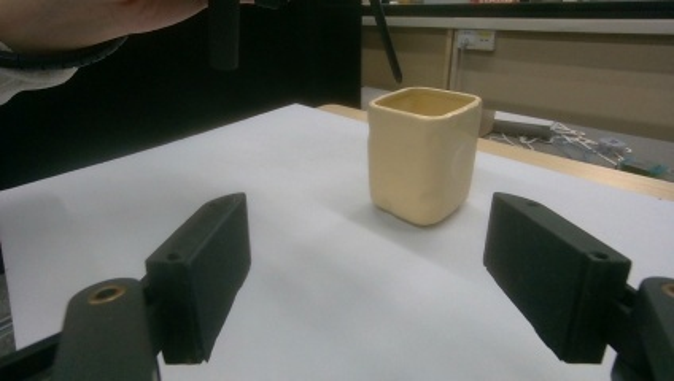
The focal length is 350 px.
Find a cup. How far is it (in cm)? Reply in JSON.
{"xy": [425, 154], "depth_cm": 28.5}
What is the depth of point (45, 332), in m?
0.251
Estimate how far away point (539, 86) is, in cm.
132.6
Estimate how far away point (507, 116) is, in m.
1.462
